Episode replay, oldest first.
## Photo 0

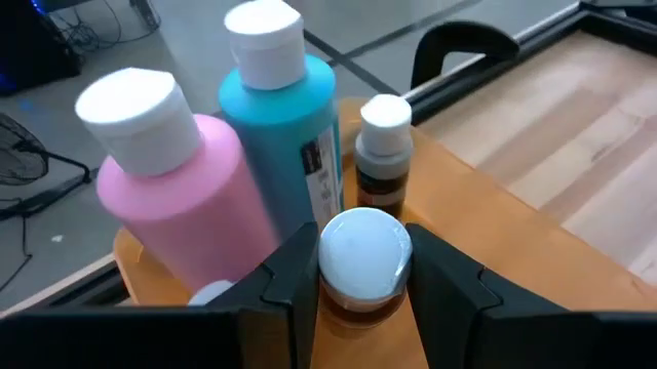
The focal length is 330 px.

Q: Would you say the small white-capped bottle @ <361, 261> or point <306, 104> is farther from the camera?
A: point <306, 104>
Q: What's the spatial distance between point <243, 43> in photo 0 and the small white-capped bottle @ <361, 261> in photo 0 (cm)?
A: 8.1 centimetres
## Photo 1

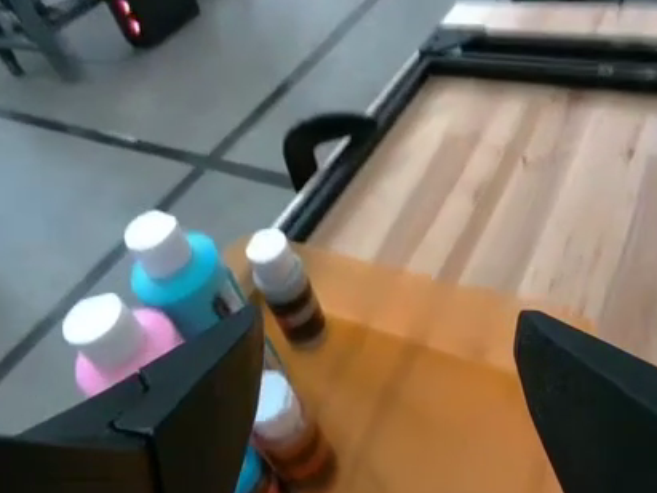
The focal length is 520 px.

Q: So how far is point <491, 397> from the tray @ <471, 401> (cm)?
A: 1.3 centimetres
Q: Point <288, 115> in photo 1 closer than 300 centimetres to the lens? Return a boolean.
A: true
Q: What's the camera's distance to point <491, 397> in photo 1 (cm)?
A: 32.6 centimetres
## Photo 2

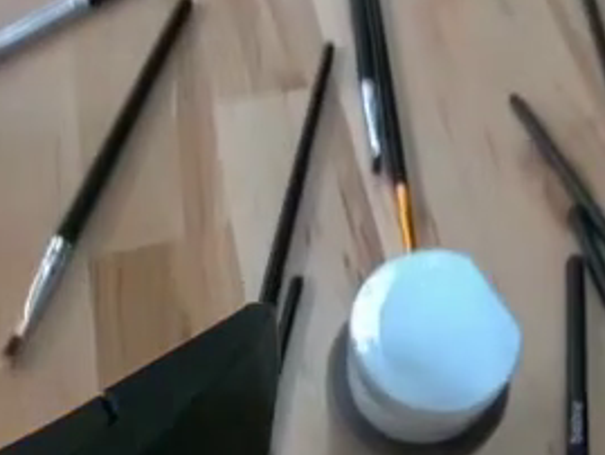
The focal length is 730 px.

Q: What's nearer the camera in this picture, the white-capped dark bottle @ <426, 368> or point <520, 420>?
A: the white-capped dark bottle @ <426, 368>
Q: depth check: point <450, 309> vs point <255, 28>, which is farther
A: point <255, 28>
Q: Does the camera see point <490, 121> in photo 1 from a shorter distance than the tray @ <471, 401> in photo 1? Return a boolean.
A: false
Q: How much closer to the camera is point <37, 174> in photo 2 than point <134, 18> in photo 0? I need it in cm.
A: 221.6 centimetres
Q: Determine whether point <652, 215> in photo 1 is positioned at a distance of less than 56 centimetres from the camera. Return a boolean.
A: true
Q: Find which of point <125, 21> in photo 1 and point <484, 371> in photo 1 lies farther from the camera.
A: point <125, 21> in photo 1
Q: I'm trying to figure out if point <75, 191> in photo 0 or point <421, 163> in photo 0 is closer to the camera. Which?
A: point <421, 163> in photo 0
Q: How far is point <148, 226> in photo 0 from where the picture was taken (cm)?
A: 10.1 centimetres
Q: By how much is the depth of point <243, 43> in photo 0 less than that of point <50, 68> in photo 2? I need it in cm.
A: 15.4 centimetres
